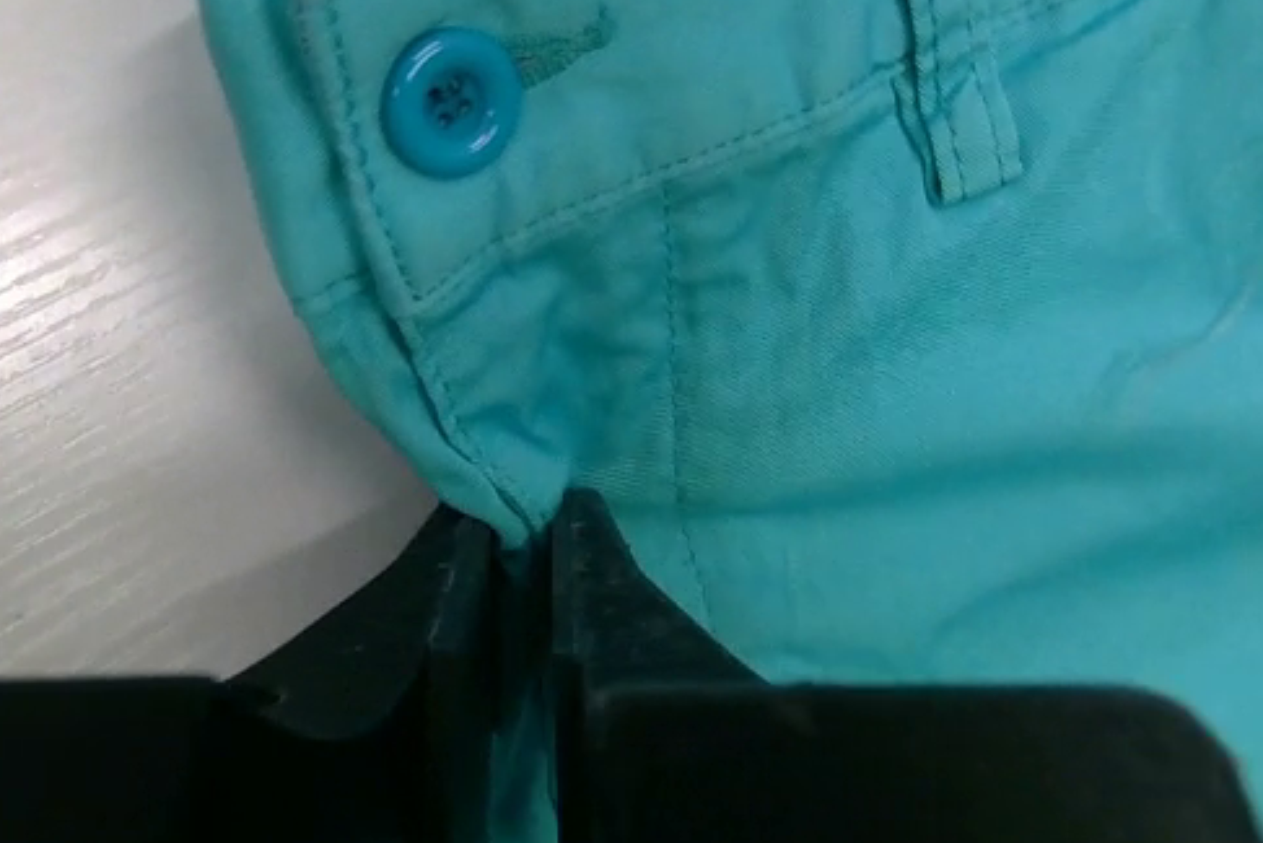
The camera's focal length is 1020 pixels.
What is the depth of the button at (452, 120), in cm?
10.3
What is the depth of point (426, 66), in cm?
10.7
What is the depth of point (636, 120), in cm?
11.8
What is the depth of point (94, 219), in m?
0.14
